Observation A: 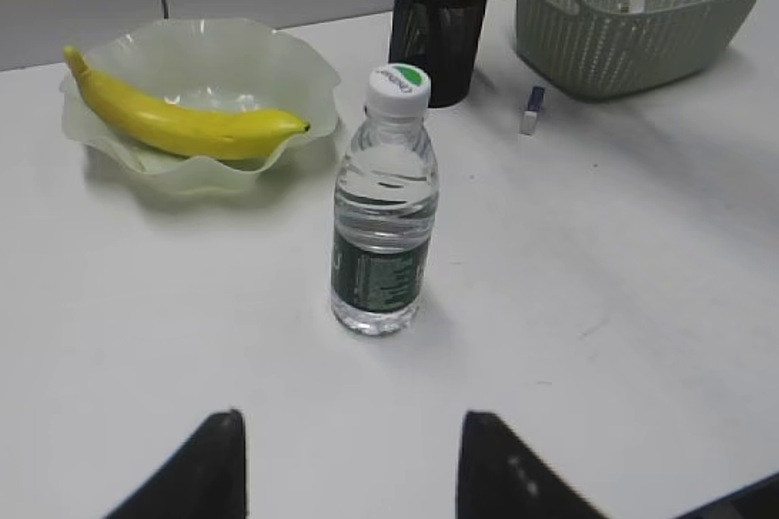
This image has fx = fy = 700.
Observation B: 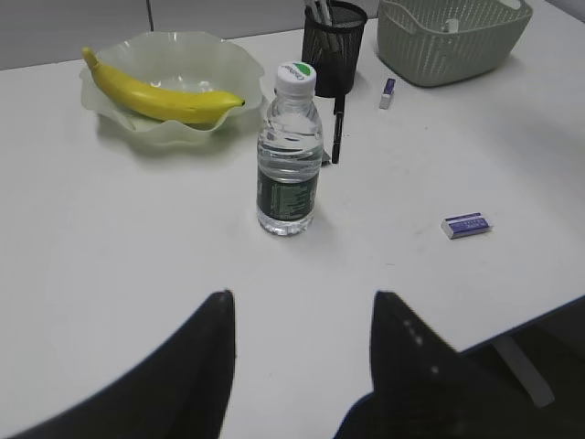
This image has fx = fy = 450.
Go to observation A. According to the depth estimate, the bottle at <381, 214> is 14.9 in from the camera.
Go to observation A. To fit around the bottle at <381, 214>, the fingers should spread 2.2 in.
